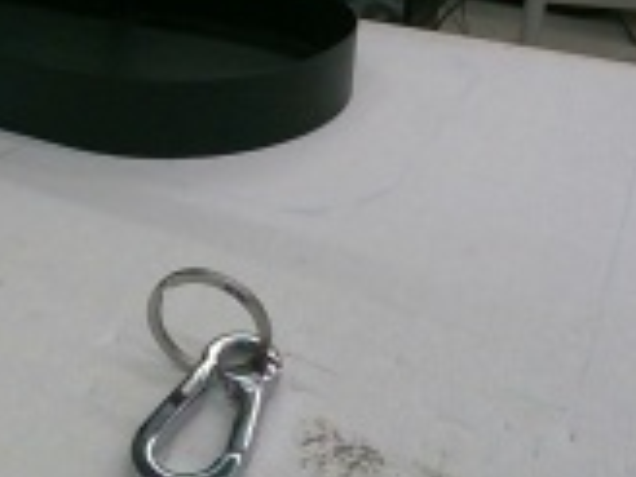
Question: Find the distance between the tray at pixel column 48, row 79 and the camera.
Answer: Its depth is about 290 millimetres.

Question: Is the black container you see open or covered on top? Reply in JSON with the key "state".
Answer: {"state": "open"}

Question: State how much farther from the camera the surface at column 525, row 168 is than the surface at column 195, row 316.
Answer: 85 millimetres farther.

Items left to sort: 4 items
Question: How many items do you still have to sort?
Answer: I still have 4 items left to sort.

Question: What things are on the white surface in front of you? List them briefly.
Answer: A black tray, a silver carabiner and a metal ring

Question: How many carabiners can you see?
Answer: One carabiner

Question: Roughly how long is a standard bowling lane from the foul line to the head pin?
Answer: About 18 metres (60 feet)

